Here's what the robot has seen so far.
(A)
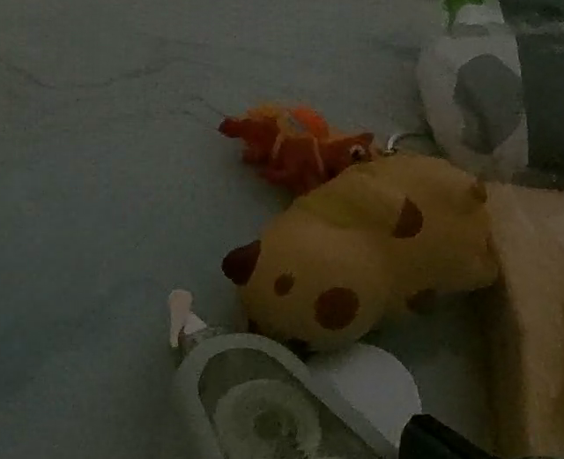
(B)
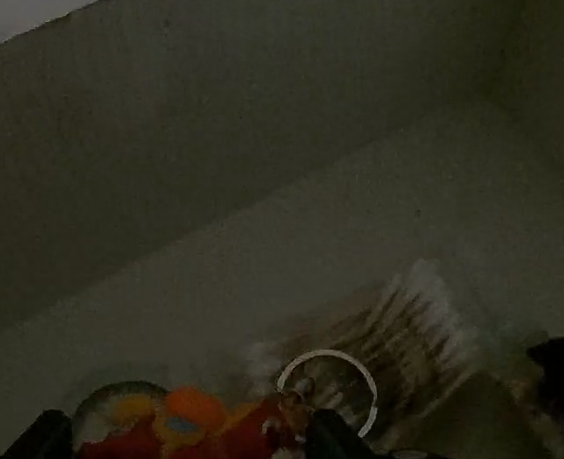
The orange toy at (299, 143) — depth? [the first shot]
Estimated at 24.1 cm.

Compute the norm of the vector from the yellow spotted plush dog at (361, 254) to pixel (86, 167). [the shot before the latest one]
Around 11.2 cm, point to point.

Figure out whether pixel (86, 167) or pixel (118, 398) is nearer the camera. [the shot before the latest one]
The nearer one is pixel (118, 398).

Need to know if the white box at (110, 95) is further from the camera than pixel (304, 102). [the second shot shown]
No

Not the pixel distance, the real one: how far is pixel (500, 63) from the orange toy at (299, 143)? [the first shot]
Around 9.5 cm.

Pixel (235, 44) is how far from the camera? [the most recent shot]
It's roughly 17.0 cm from the lens.

